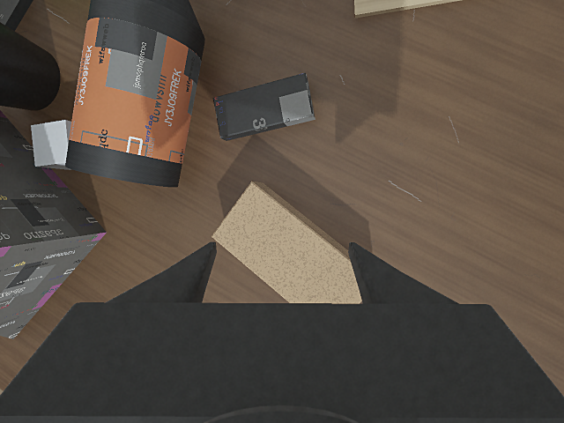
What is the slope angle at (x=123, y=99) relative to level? About 26°
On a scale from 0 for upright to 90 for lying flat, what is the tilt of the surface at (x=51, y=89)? About 6°
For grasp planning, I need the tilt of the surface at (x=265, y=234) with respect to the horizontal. About 0°
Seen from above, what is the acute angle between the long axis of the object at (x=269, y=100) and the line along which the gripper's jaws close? About 11°
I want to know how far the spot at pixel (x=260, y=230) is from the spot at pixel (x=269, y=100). About 7.9 centimetres
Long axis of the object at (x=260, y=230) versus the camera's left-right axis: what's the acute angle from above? About 38°
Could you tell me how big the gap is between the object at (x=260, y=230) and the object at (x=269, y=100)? About 3.2 centimetres
